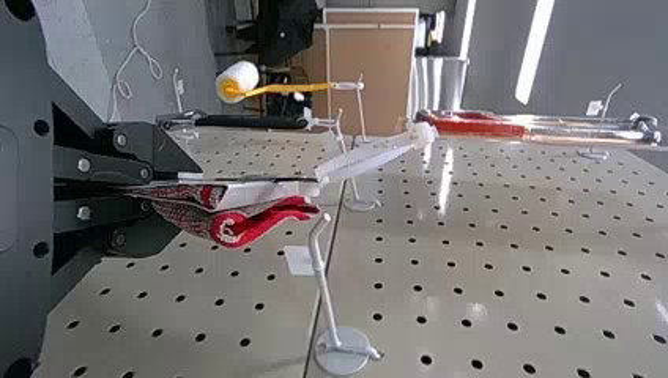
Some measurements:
Q1. More than 300 millimetres between the camera and the white hook seen at (x=323, y=285)?
A: No B: Yes
A1. A

Q2. I need to know: is the spot at pixel (x=191, y=344) over 420 millimetres from the camera?
A: Yes B: No
A2. B

Q3. please estimate depth for the spot at pixel (x=402, y=49)
A: 3316 millimetres B: 732 millimetres C: 1558 millimetres D: 7056 millimetres
A3. A

Q4. What depth does the camera see the spot at pixel (x=267, y=73) at?
A: 2057 millimetres B: 7732 millimetres C: 3198 millimetres D: 4973 millimetres
A4. C

Q5. Compute the depth of the spot at pixel (x=418, y=314) in camera coordinates.
A: 484 millimetres B: 48 millimetres C: 224 millimetres D: 103 millimetres
A5. C

Q6. Could you tell me how far apart the white hook seen at (x=323, y=285) and the spot at pixel (x=418, y=314) really are?
A: 86 millimetres B: 48 millimetres
A6. A

Q7. In this picture, how far from the camera is the spot at pixel (x=501, y=244)?
A: 407 millimetres B: 199 millimetres C: 139 millimetres D: 285 millimetres
A7. D

Q8. Is the spot at pixel (x=500, y=224) farther from the camera than the spot at pixel (x=298, y=359)?
A: No B: Yes
A8. B

